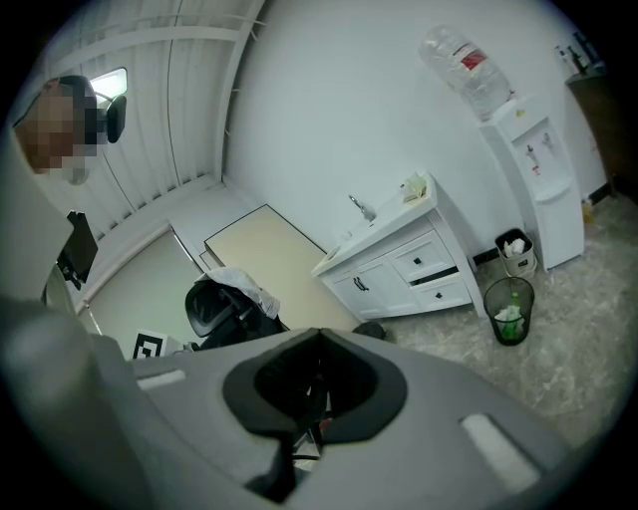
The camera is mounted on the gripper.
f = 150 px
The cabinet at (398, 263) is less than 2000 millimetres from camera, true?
Yes

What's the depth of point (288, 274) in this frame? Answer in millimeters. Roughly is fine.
1454 millimetres

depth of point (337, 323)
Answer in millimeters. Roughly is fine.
1345 millimetres

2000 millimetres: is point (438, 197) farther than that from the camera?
No

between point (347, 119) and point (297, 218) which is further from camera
Point (297, 218)

